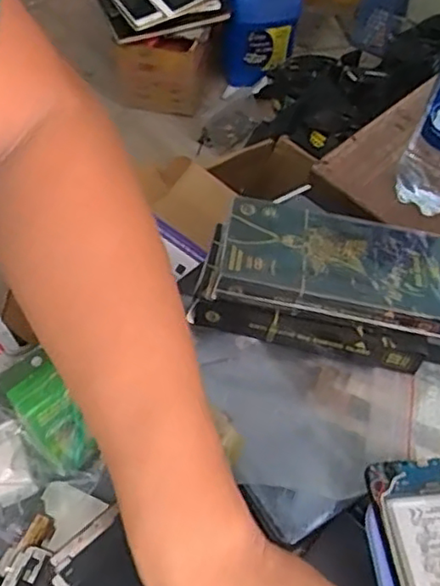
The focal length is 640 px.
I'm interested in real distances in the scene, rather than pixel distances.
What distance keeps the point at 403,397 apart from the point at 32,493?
27.9 cm

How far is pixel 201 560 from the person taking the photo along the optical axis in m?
0.298

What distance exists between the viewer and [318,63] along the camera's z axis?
1.690m

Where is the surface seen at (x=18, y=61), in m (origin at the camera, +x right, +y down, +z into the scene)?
(-0.094, -0.108, 0.300)

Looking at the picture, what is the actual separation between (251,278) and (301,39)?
65.21 inches

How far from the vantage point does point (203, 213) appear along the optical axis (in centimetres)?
110.5

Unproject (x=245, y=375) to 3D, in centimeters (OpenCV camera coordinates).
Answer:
(1.9, 6.1, 47.0)

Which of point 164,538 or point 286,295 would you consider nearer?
point 164,538

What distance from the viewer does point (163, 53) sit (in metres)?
1.576

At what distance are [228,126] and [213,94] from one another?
0.447ft

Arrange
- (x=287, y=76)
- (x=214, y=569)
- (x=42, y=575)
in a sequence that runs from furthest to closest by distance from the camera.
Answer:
1. (x=287, y=76)
2. (x=42, y=575)
3. (x=214, y=569)

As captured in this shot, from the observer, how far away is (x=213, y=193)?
43.57 inches

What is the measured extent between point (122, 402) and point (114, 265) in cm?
6.7

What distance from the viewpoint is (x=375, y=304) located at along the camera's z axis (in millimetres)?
466

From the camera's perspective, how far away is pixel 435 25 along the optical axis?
1654 millimetres

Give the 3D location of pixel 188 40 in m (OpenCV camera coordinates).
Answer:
(-0.076, -0.613, 1.570)

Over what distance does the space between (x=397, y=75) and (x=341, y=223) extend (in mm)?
1131

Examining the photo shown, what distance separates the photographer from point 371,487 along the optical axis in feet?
1.289

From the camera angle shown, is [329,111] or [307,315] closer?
[307,315]

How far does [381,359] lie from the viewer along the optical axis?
1.608 feet

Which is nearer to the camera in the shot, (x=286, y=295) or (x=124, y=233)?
(x=124, y=233)

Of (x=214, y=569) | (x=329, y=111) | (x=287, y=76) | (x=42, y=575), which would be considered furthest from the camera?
(x=287, y=76)

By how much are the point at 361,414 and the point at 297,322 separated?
84mm
